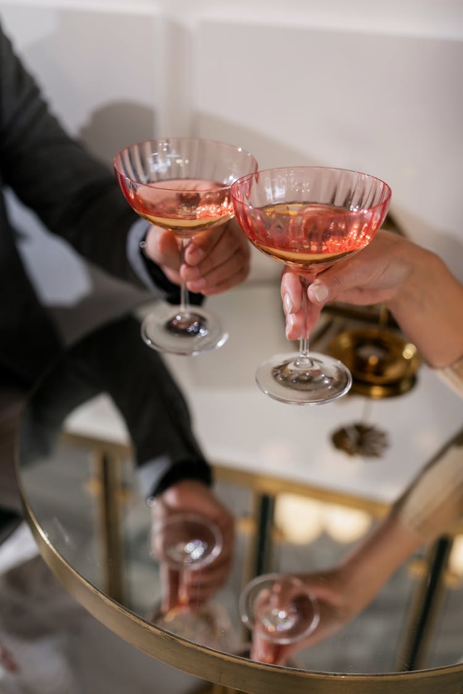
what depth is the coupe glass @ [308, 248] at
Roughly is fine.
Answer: 28 in
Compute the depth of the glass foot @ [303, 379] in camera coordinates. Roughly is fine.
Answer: 32 in
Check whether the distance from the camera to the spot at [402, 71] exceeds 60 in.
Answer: nope
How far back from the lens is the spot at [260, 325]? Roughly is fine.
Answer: 40 in
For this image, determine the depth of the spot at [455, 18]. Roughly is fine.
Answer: 39 in
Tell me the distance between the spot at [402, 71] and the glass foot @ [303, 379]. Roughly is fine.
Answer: 15 in
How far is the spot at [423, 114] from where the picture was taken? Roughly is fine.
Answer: 41 in
